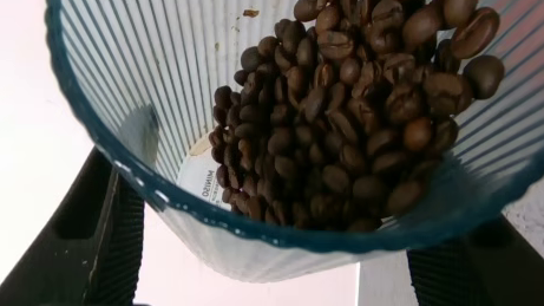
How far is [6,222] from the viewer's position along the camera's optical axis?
1.352ft

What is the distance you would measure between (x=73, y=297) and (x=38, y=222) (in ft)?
1.42

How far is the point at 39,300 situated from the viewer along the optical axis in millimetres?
64

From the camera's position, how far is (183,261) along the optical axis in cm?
49.9

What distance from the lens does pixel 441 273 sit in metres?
0.10

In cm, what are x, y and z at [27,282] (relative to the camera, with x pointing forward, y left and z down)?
(6.7, 4.5, 2.4)

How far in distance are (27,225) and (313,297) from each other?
39.3 centimetres

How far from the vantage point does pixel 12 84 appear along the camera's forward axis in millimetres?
371

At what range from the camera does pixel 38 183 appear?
0.41 metres

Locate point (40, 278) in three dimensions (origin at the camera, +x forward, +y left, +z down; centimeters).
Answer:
(6.7, 4.3, 2.3)

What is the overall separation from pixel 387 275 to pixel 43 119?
1.424 ft

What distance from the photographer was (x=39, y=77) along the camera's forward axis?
1.234 feet

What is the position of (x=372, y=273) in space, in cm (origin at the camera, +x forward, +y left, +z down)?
(52.2, -13.1, 15.8)

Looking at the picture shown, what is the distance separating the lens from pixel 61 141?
400 mm

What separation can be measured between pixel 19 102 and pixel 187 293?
0.32m

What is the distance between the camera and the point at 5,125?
1.251 feet
